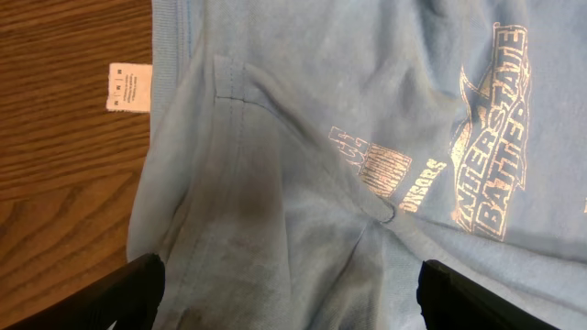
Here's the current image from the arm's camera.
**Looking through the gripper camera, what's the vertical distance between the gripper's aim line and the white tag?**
4.4 cm up

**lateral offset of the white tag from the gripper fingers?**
9.0 cm to the left

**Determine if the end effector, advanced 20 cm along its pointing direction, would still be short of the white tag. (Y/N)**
N

